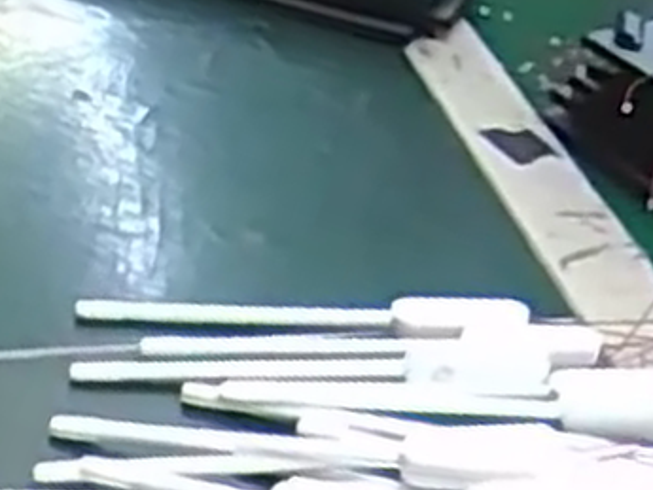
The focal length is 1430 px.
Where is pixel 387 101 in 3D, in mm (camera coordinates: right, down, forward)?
(26, -62, 611)

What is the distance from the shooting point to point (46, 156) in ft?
1.756

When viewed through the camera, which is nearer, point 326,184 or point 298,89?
point 326,184

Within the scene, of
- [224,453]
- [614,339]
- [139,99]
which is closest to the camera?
[224,453]

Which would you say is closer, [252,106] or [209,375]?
[209,375]

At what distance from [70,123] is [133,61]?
0.056 meters

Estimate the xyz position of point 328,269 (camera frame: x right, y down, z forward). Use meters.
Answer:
(0.001, 0.008, 0.478)

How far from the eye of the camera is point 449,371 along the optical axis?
43.6 centimetres

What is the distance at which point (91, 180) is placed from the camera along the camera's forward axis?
52.3cm

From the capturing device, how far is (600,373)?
441 millimetres

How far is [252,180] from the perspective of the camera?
1.780ft

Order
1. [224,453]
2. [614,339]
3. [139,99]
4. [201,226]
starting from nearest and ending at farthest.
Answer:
[224,453] → [614,339] → [201,226] → [139,99]

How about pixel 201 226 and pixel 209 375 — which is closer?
pixel 209 375

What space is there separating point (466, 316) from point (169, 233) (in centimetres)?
11.2

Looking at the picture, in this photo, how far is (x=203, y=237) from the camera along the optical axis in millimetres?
502

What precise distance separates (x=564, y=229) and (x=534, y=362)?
0.096 meters

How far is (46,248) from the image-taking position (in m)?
0.484

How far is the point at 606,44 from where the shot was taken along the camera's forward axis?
554 mm

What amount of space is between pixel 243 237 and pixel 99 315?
0.073m

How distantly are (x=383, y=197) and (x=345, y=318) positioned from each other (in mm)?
91

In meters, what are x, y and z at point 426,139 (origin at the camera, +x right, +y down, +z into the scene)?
(0.041, -0.044, 0.584)

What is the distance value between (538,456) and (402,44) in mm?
288

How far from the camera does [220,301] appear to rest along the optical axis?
46.2 cm
